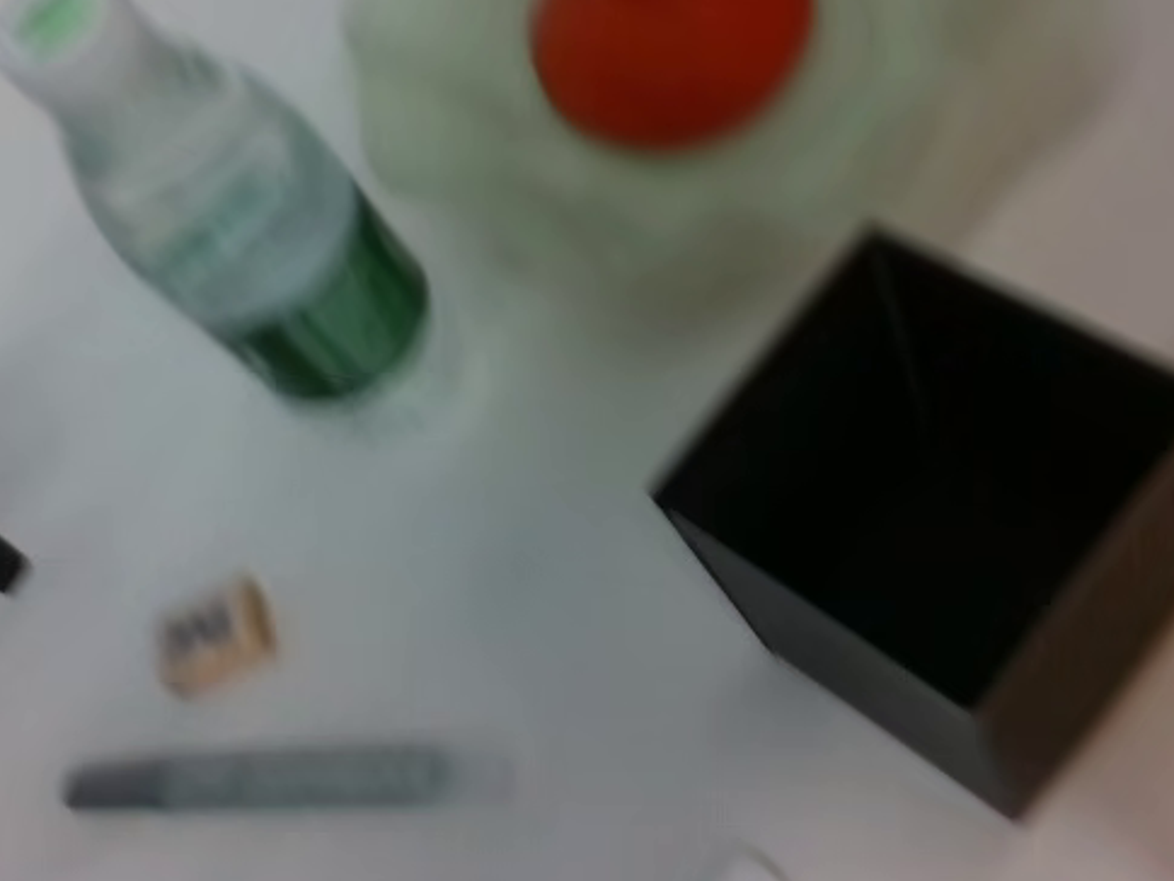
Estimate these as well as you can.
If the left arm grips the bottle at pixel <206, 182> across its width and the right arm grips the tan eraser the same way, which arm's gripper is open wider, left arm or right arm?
left arm
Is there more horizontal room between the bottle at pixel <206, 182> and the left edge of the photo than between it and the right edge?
no
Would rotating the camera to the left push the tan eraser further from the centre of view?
no
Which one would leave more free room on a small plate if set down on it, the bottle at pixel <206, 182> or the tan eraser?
the tan eraser
